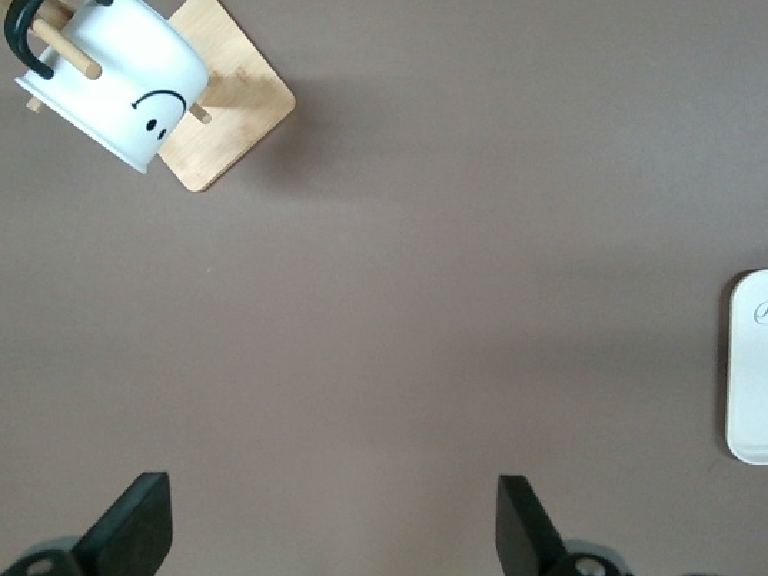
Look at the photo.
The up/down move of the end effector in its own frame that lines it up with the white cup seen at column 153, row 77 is 183 mm up.
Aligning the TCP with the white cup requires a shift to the left.
